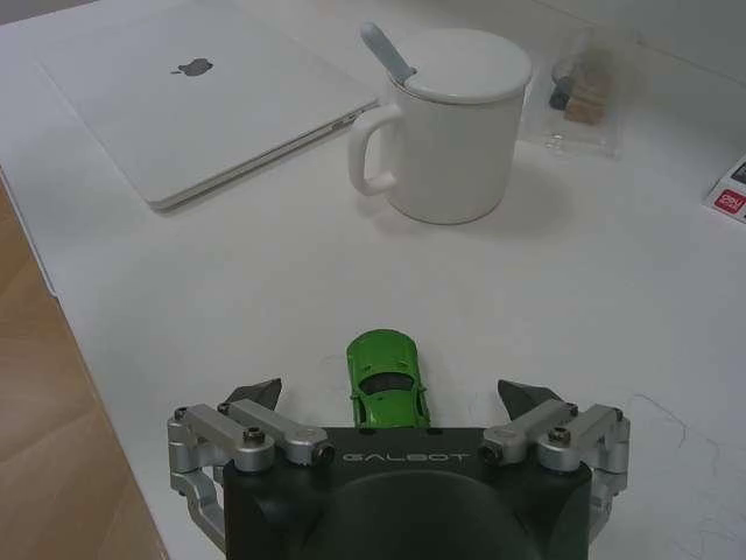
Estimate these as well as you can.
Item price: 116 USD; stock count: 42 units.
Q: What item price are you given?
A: 116 USD.
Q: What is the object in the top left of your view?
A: It is a closed silver laptop with an apple logo on its lid.
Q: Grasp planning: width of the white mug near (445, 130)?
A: 99 millimetres
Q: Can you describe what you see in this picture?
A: A gripper is reaching toward a green toy car on a white desk, with a closed laptop, a lidded white mug and a small clear plastic bag further back.
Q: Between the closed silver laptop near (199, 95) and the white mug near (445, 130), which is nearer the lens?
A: The white mug
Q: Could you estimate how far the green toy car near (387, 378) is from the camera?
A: 228 millimetres
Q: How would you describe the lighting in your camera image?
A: Soft, even and slightly dim.
